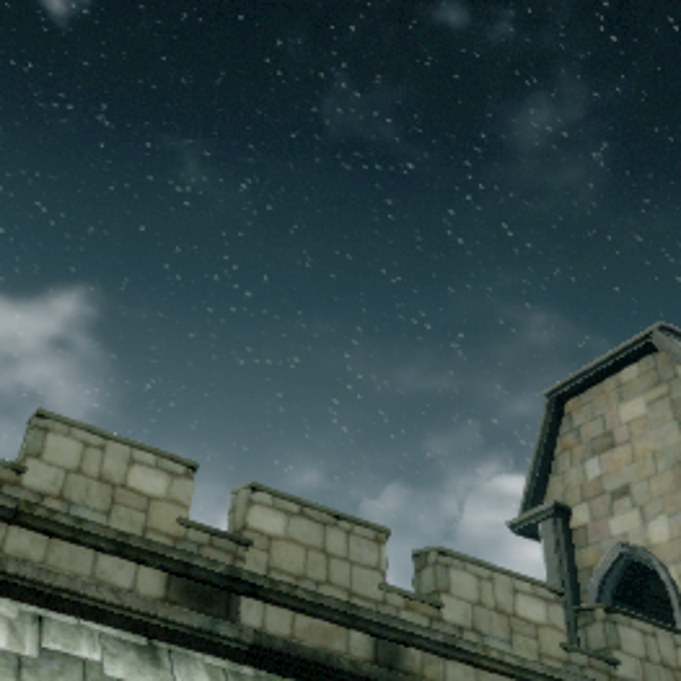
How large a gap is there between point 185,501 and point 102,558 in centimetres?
137

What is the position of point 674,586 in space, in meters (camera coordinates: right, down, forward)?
(5.74, 4.49, 16.56)

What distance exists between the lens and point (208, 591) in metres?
9.99

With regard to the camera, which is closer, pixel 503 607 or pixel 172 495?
pixel 172 495

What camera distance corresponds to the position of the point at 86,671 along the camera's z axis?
329 inches

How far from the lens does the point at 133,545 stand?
957cm

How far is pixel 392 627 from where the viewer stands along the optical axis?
11092mm

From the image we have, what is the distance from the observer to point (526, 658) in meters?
12.1

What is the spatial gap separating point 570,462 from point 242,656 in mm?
11685

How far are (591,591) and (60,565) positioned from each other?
12274mm

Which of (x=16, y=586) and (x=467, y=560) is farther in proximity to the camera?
(x=467, y=560)

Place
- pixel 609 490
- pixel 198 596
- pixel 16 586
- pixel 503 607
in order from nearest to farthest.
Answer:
pixel 16 586, pixel 198 596, pixel 503 607, pixel 609 490

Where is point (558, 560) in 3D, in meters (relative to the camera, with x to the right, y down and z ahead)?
(4.27, 4.66, 18.68)

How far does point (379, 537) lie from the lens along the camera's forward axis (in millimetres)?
11849

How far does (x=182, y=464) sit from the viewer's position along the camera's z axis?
10640 millimetres

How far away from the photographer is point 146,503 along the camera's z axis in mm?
10076

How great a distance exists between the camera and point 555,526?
62.7ft

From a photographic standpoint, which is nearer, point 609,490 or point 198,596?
point 198,596

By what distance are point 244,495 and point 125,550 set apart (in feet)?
6.62

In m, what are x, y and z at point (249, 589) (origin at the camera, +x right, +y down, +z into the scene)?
(-1.21, 3.11, 10.25)

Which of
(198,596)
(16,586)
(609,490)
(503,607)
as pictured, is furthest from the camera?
(609,490)

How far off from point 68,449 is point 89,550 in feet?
4.17

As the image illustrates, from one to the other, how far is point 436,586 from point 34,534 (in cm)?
571
